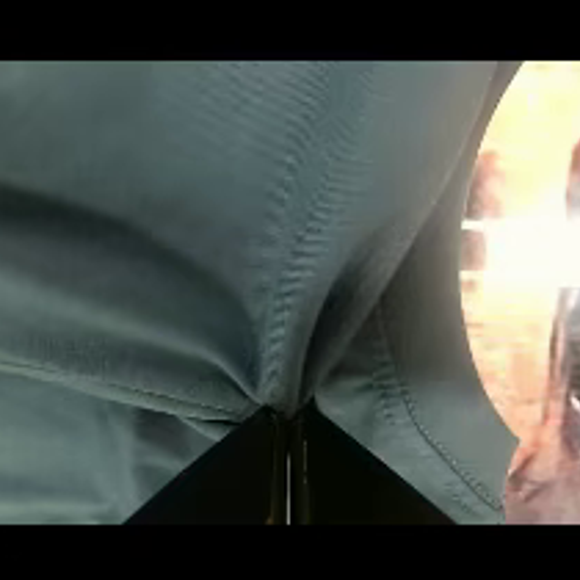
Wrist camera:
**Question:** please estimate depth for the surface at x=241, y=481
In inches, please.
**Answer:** It's about 4.3 in away.

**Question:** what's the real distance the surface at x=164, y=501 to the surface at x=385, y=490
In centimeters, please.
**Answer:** About 3.8 cm, straight-line.

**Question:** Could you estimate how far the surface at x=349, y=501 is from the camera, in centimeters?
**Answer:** About 10.7 cm from the camera.

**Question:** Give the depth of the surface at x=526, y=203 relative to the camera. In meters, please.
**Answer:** Depth: 0.215 m.

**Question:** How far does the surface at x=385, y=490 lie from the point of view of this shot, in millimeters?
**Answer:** The depth is 109 mm.

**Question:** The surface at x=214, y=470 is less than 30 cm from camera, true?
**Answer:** yes

